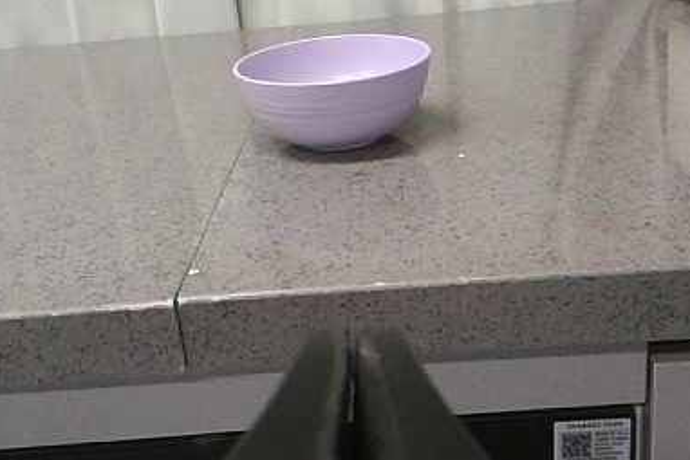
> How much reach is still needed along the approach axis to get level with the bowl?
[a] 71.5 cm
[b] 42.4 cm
b
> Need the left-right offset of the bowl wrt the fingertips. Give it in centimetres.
0.7 cm left
